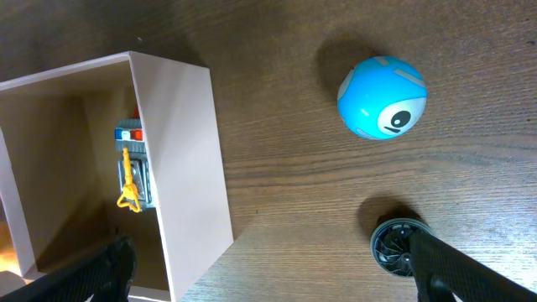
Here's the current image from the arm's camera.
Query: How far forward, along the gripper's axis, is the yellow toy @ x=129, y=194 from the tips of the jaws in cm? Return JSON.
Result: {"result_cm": 12.4}
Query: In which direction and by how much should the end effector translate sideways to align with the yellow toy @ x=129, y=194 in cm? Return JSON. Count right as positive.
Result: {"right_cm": -11.8}
